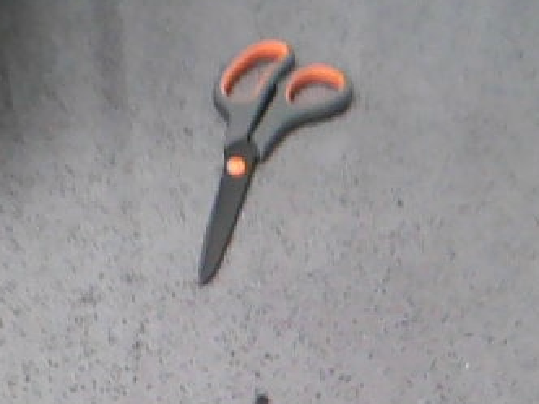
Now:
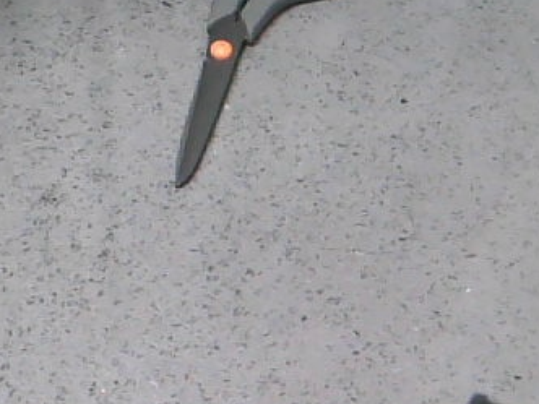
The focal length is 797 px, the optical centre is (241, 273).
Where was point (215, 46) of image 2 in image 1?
[230, 164]
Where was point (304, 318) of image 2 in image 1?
[318, 395]
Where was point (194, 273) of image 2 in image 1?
[217, 358]
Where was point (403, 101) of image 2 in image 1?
[399, 203]
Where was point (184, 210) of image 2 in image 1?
[207, 304]
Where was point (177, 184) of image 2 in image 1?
[200, 282]
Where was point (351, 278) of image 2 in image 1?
[359, 358]
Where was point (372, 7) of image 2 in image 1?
[367, 124]
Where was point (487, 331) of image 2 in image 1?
[487, 402]
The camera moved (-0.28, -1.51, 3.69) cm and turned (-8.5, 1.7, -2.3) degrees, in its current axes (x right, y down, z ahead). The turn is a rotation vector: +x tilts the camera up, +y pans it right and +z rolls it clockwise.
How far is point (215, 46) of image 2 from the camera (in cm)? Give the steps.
Match in image 1: (230, 164)
Lens distortion: small
Corrected for the turn = (230, 164) rotated by (8.5, -1.7, 2.3) degrees = (213, 39)
Parallax in y = 39 - 46 = -7 px, too small to triangulate
Depth by eye ≈ 37.0 cm
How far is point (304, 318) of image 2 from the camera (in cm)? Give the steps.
Match in image 1: (318, 395)
Lens distortion: small
Corrected for the turn = (318, 395) rotated by (8.5, -1.7, 2.3) degrees = (291, 278)
Parallax in y = 278 - 318 = -40 px
Pixels from centre = 278 - 273 = 5 px
Depth = (focal length * move down - pixels from centre * move ahead) / parallax = (797 * (-1.51) - 5 * 3.69) / (-40) = (-1203.47 - 18.45) / (-40) = -1221.92 / (-40) = 30.5 cm
